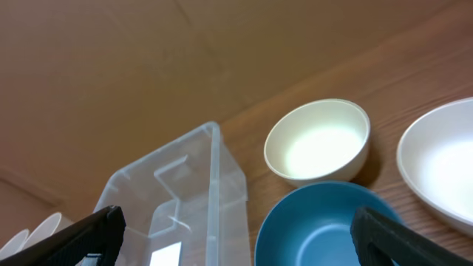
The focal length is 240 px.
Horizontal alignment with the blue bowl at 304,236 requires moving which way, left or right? Right
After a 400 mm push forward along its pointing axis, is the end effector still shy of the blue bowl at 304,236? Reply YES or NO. NO
